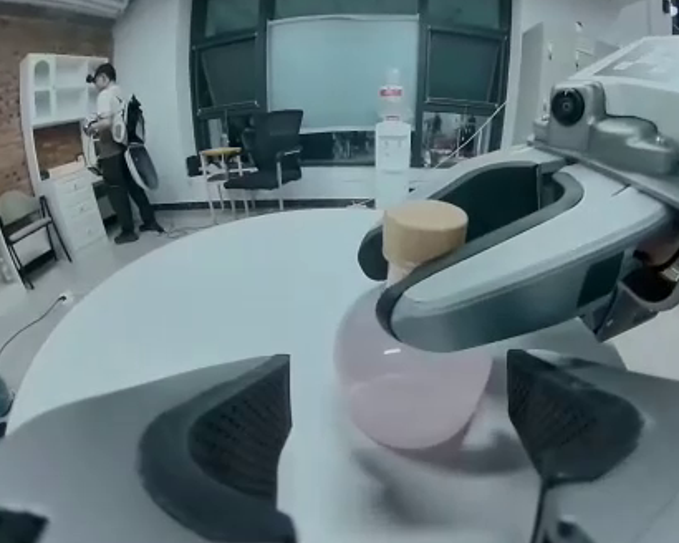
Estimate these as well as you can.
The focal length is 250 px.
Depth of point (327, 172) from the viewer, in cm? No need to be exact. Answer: Point (327, 172) sits about 248 centimeters away.
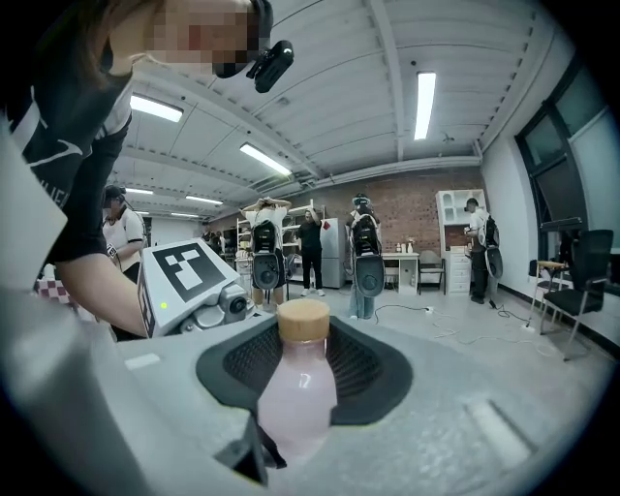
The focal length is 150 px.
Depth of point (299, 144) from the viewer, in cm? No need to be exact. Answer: Point (299, 144) sits about 248 centimeters away.
